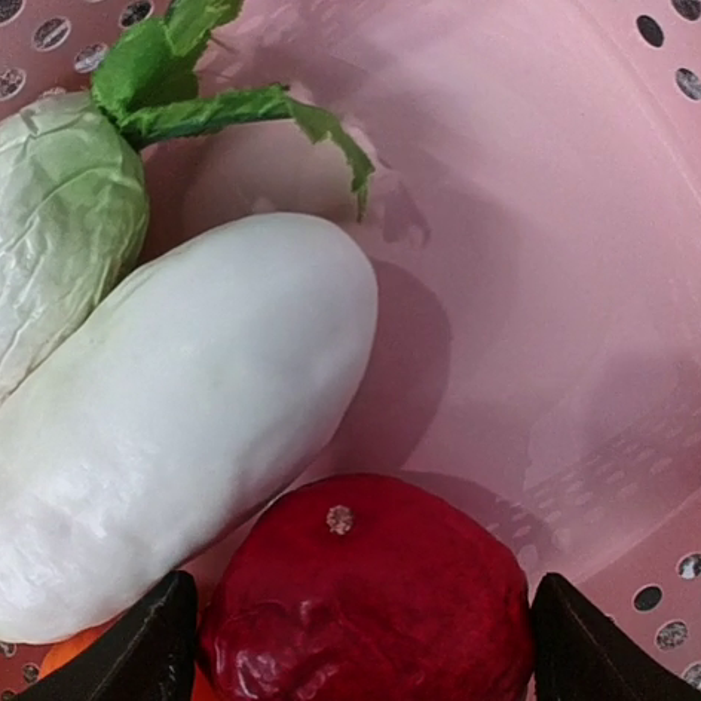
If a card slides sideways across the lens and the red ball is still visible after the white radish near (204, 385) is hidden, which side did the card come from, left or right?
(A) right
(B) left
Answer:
B
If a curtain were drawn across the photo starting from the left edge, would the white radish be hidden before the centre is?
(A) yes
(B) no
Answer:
A
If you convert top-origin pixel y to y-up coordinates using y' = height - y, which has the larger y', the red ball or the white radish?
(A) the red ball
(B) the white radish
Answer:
B
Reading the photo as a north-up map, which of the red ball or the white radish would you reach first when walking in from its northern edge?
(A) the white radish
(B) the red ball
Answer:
A
